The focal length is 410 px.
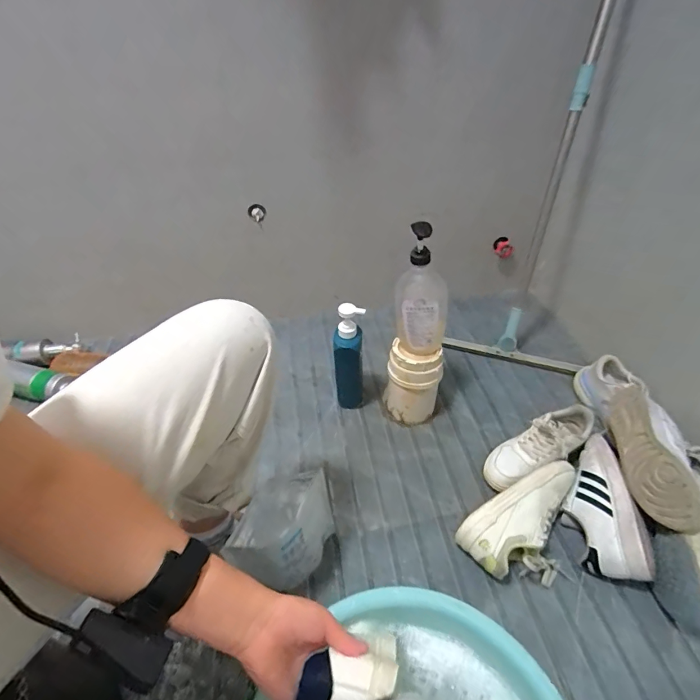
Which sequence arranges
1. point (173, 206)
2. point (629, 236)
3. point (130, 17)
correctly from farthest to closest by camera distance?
point (173, 206) > point (629, 236) > point (130, 17)

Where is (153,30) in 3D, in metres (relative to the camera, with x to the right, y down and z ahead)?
(-0.367, -0.599, 0.759)

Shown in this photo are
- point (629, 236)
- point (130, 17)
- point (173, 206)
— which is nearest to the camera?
point (130, 17)

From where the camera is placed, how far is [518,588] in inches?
25.98

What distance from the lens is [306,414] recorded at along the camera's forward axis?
919 mm

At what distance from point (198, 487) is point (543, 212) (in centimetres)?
99.6

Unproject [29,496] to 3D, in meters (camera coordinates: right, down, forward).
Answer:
(-0.240, 0.110, 0.303)

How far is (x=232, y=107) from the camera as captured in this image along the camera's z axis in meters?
0.828

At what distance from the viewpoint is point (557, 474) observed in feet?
2.292

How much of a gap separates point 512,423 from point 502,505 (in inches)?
10.08

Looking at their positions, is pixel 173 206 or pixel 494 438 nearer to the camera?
pixel 494 438

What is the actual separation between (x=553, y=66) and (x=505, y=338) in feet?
1.843

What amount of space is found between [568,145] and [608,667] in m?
0.893

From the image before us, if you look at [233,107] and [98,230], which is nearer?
[233,107]

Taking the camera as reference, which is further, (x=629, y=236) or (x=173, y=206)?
(x=173, y=206)

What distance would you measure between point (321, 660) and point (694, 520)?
1.949ft

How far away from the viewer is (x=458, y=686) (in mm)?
516

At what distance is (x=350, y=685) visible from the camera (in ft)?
1.223

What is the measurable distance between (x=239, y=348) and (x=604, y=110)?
0.711m

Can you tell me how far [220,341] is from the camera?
17.52 inches

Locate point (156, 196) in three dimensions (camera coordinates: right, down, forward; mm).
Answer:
(-467, -371, 977)

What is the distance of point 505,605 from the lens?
2.123ft

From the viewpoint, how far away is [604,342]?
0.985 meters
